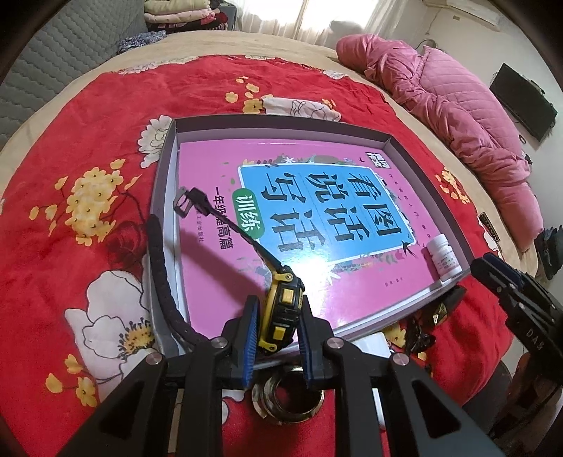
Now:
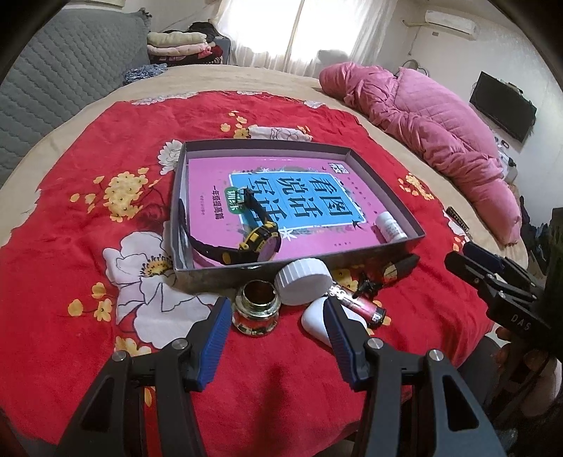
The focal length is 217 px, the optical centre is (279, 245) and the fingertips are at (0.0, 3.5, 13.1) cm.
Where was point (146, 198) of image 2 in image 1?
[119, 210]
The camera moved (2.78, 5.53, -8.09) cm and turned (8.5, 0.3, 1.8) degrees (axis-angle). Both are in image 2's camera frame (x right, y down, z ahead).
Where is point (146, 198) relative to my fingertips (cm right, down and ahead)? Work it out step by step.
In image 1: (119, 210)
Lens distortion: too large to triangulate
Depth ~ 22.9 cm
Right of the camera ~ -16.6 cm
Down from the camera ~ -5.9 cm
From the fingertips = (right, down, depth) - fingertips = (-16.6, -5.9, 22.9) - (0.0, 3.5, 13.1) = (-16.6, -9.4, 9.8) cm
Would the fingertips close on that exact spot? no
